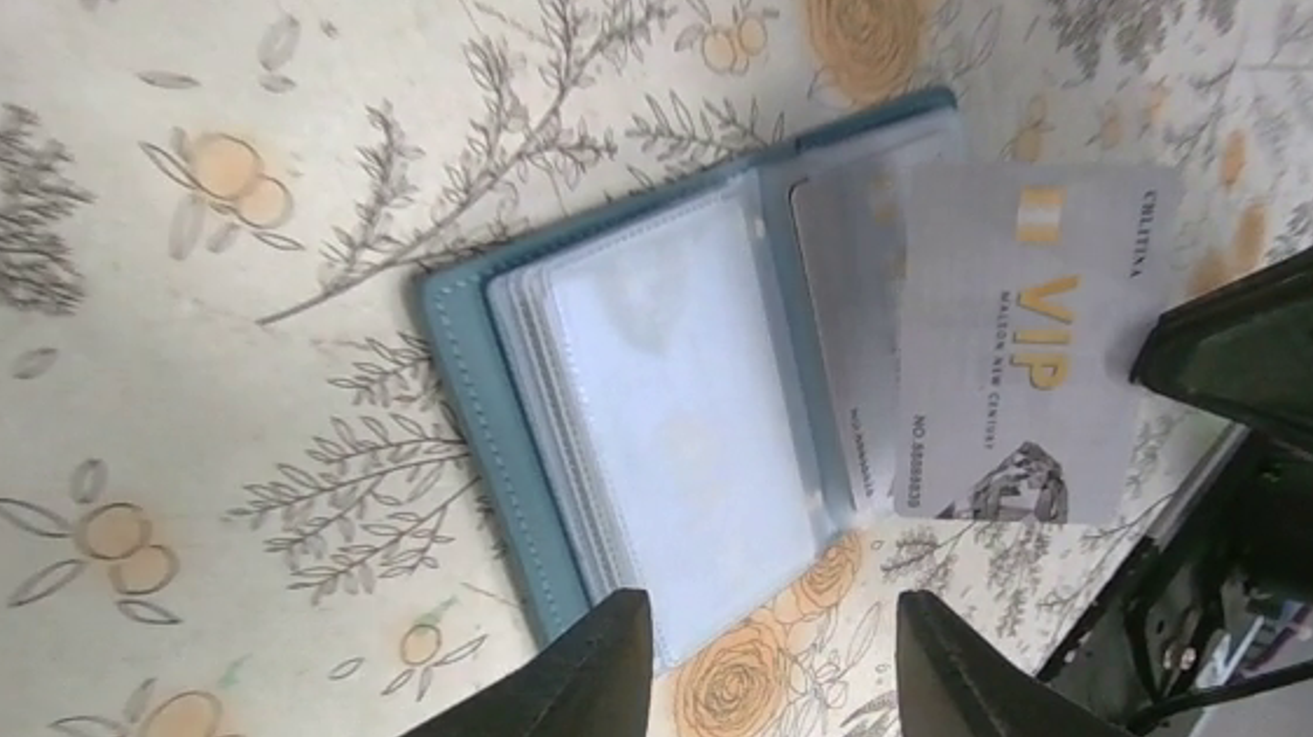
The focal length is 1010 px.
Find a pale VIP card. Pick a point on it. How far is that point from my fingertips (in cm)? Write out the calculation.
Where the fingertips would meet: at (776, 598), depth ≈ 14.9 cm
Pale VIP card: at (1037, 286), depth ≈ 21.2 cm
Ahead = object depth − fingertip depth = 21.2 − 14.9 = 6.3 cm
Right of the fingertips ≈ 5.4 cm
Down from the fingertips ≈ -5.8 cm
Total distance = √(ahead² + right² + down²) = √(6.3² + 5.4² + (-5.8)²) = 10.1 cm
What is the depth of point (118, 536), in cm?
16.0
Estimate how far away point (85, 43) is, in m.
0.145
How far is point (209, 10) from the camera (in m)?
0.154
